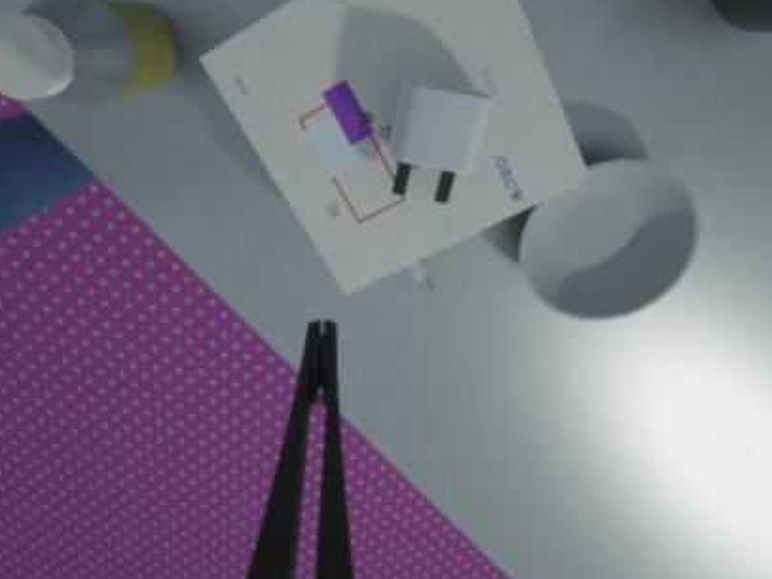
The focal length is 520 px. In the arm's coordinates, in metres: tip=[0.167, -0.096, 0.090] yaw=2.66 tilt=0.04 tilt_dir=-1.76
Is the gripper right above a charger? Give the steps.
Charger: pixel (437, 131)
Where the gripper would land: (335, 224)
Error right in the picture: about 0.049 m
Error up in the picture: about 0.055 m
Picture right, in the arm's axes = (cos(yaw), sin(yaw)) = (cos(2.66), sin(2.66)) = (-0.886, 0.463)
Picture up, in the arm's axes = (-sin(yaw), cos(yaw)) = (-0.463, -0.886)
Move = error right * picture right + error up * picture up = 0.049 * (-0.886, 0.463) + 0.055 * (-0.463, -0.886) = (-0.069, -0.026) m
New position = tip + move = (0.167, -0.096) + (-0.069, -0.026) = (0.098, -0.122) m
Distance to move = sqrt((-0.069)^2 + (-0.026)^2) = 0.074 m
Lined up (within 0.02 m)? 0.074 >= 0.02, so no
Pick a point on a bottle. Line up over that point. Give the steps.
Bottle: pixel (80, 50)
Where the gripper would land: (335, 224)
Error right in the picture: about -0.098 m
Error up in the picture: about 0.093 m
Picture right, in the arm's axes = (cos(yaw), sin(yaw)) = (cos(2.66), sin(2.66)) = (-0.886, 0.463)
Picture up, in the arm's axes = (-sin(yaw), cos(yaw)) = (-0.463, -0.886)
Move = error right * picture right + error up * picture up = -0.098 * (-0.886, 0.463) + 0.093 * (-0.463, -0.886) = (0.044, -0.128) m
New position = tip + move = (0.167, -0.096) + (0.044, -0.128) = (0.211, -0.224) m
Distance to move = sqrt(0.044^2 + (-0.128)^2) = 0.135 m
Lined up before moving (within 0.02 m)? 0.135 >= 0.02, so no
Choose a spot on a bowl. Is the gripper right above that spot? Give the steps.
Bowl: pixel (611, 242)
Where the gripper would land: (335, 224)
Error right in the picture: about 0.178 m
Error up in the picture: about -0.033 m
Picture right, in the arm's axes = (cos(yaw), sin(yaw)) = (cos(2.66), sin(2.66)) = (-0.886, 0.463)
Picture up, in the arm's axes = (-sin(yaw), cos(yaw)) = (-0.463, -0.886)
Move = error right * picture right + error up * picture up = 0.178 * (-0.886, 0.463) + (-0.033) * (-0.463, -0.886) = (-0.142, 0.112) m
New position = tip + move = (0.167, -0.096) + (-0.142, 0.112) = (0.025, 0.016) m
Distance to move = sqrt((-0.142)^2 + 0.112^2) = 0.181 m
Lined up (within 0.02 m)? 0.181 >= 0.02, so no
